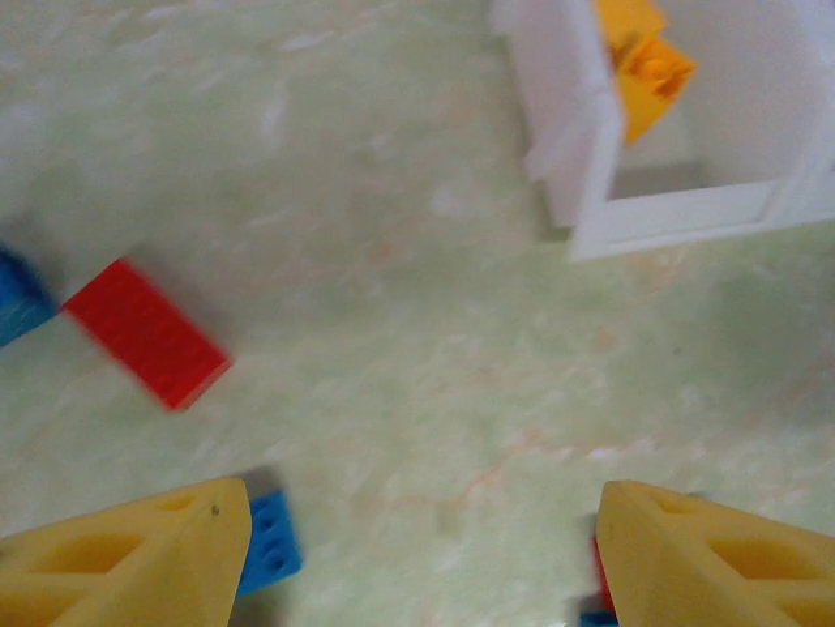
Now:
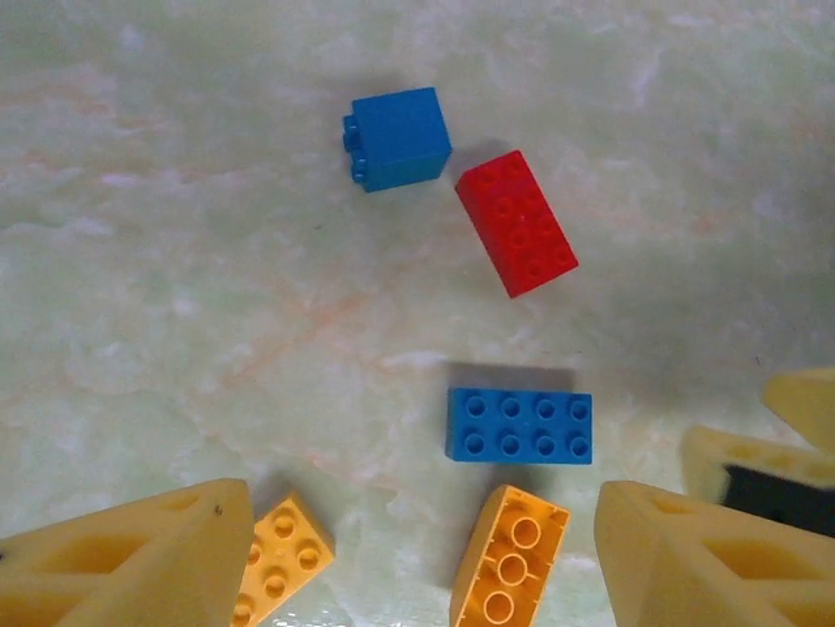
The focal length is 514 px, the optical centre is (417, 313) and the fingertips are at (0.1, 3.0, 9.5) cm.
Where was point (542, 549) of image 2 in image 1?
out of view
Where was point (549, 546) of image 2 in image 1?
out of view
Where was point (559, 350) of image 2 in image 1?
[254, 448]
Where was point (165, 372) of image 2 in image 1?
out of view
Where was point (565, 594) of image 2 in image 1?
out of view
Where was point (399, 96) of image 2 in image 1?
out of view
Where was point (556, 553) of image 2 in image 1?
out of view
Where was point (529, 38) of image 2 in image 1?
[127, 122]
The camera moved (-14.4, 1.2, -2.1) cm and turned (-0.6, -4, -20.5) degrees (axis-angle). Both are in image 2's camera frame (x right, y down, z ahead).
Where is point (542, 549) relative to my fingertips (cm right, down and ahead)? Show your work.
In image 1: out of view, so can't triangulate
Estimated depth: about 22.4 cm
Right of the camera = (x - centre x) * depth / focal length = (542 - 417) * 22.4 / 514 = 5.4 cm
Down from the camera = (y - centre y) * depth / focal length = (549 - 313) * 22.4 / 514 = 10.3 cm
Offset = (right, down, depth) - fingertips = (5.4, 10.3, 22.4) - (0.1, 3.0, 9.5) = (5.3, 7.3, 12.9) cm
Would closing now pinch that exact spot? no
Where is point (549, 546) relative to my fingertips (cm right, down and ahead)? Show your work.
In image 1: out of view, so can't triangulate
Estimated depth: about 22.2 cm
Right of the camera: about 5.8 cm
Down from the camera: about 10.2 cm
Offset = (right, down, depth) - fingertips = (5.8, 10.2, 22.2) - (0.1, 3.0, 9.5) = (5.7, 7.2, 12.7) cm
Would closing now pinch that exact spot? no
